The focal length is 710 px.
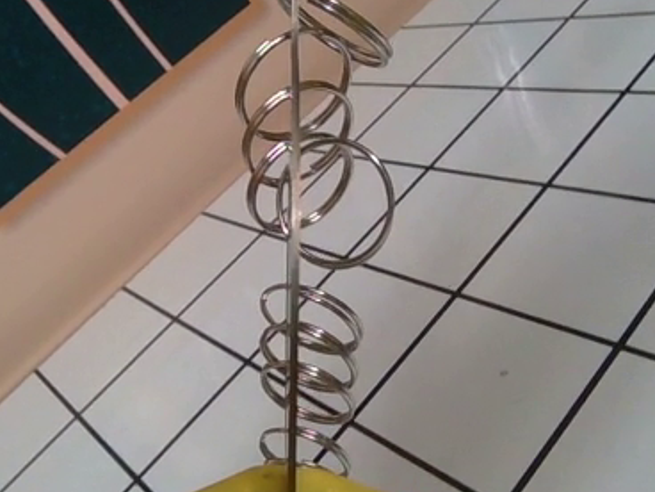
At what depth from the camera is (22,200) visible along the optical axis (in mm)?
572

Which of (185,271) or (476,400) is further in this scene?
(185,271)

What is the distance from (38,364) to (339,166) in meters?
0.30

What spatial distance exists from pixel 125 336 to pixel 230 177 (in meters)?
0.20

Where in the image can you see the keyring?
[310, 264]

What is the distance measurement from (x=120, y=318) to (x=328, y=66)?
0.35 metres

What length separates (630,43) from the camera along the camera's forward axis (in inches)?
21.12

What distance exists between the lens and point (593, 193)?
0.43 metres

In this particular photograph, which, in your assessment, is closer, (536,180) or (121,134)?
(536,180)

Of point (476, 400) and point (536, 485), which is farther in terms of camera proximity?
point (476, 400)

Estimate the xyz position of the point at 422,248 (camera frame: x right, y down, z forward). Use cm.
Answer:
(6.1, 0.2, 46.6)

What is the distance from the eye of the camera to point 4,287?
576 mm

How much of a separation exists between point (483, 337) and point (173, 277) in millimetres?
289

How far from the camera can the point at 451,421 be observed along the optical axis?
356 millimetres

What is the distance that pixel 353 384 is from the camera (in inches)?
15.86

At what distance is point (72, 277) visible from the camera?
612mm

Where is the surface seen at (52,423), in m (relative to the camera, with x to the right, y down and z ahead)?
(-0.203, 0.131, 0.503)

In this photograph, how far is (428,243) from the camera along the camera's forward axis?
1.536 feet
